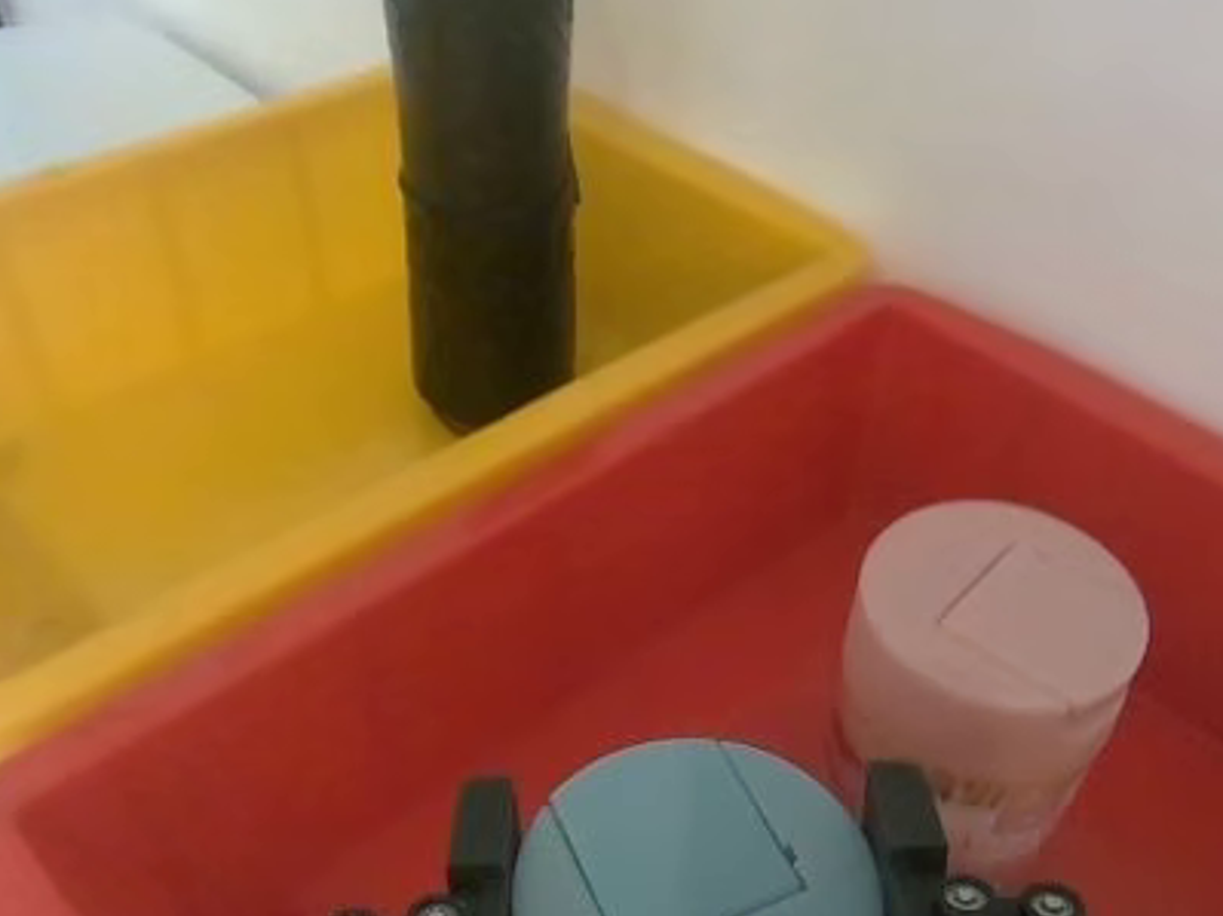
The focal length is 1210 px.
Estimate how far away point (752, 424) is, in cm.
27.9
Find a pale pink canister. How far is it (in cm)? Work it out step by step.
Position in the image: (988, 654)
Opposite edges: (851, 616), (1106, 744)
Apparent size = sqrt((1106 - 851)^2 + (744 - 616)^2) = 285 px
Actual size ≈ 4.7 cm
Distance = focal length * actual size / apparent size = 1210 * 4.7 / 285 = 20.0 cm
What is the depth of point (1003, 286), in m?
0.30
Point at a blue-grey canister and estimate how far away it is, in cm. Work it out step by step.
Position in the image: (697, 902)
Opposite edges: (513, 902), (881, 902)
Apparent size = 881 - 513 = 368 px
Actual size ≈ 4.9 cm
Distance = focal length * actual size / apparent size = 1210 * 4.9 / 368 = 16.1 cm
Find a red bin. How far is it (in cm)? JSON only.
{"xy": [124, 871], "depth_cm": 20.6}
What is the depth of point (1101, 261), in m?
0.28
